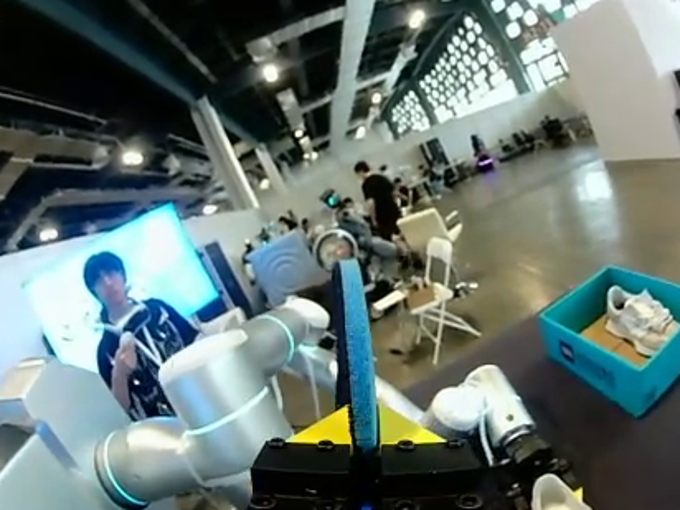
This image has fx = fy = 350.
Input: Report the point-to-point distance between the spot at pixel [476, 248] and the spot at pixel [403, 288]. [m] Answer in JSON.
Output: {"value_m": 2.25}
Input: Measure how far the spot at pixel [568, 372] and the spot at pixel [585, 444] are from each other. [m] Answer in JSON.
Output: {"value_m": 0.25}
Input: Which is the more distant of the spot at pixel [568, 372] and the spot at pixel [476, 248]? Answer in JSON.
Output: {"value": "spot at pixel [476, 248]"}
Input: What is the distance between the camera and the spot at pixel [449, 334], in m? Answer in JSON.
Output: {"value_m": 2.76}
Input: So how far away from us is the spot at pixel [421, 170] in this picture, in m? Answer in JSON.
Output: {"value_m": 7.83}
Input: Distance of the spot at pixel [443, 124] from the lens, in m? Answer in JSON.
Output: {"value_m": 7.67}
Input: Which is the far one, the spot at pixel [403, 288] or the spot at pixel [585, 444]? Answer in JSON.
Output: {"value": "spot at pixel [403, 288]"}
